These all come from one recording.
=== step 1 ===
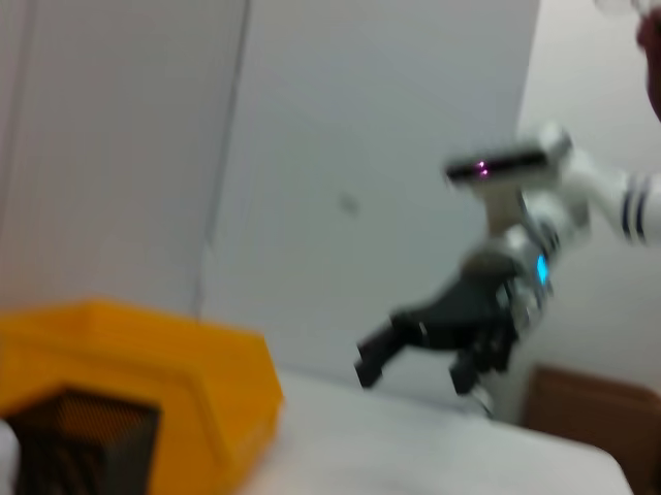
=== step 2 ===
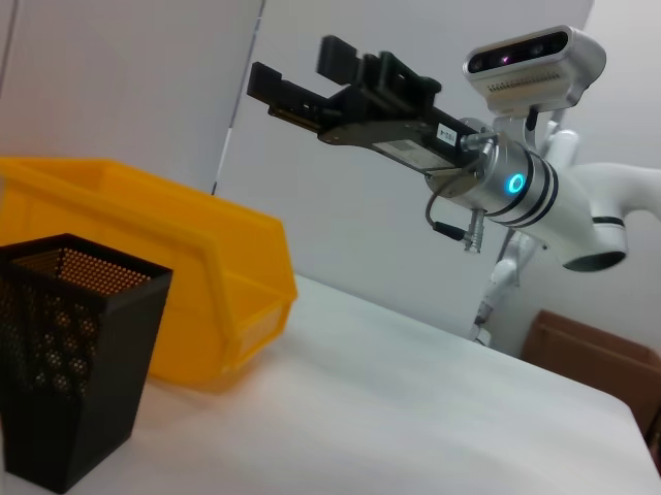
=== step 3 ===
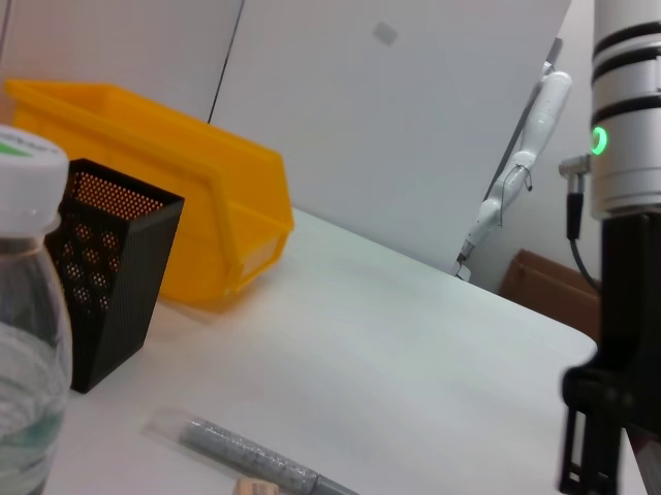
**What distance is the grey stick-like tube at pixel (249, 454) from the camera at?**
around 13.6 in

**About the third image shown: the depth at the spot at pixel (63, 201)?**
around 13.0 in

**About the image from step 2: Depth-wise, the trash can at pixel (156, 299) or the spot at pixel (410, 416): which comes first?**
the trash can at pixel (156, 299)

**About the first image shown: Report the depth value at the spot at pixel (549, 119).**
around 108.1 in

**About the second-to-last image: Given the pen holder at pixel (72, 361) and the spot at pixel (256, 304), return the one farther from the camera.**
the spot at pixel (256, 304)

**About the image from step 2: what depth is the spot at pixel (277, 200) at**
around 34.6 in

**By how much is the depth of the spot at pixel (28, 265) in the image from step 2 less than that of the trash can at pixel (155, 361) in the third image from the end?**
4.8 in

